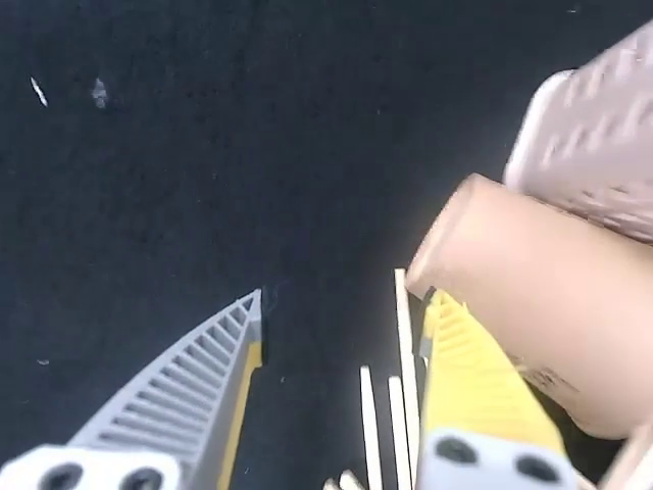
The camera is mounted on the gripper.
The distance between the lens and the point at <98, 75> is 205 millimetres.
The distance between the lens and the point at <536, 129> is 202 millimetres.
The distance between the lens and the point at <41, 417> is 196 millimetres.
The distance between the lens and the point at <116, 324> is 200 millimetres.
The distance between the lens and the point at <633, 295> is 147 millimetres.
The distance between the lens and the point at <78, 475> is 70 millimetres.
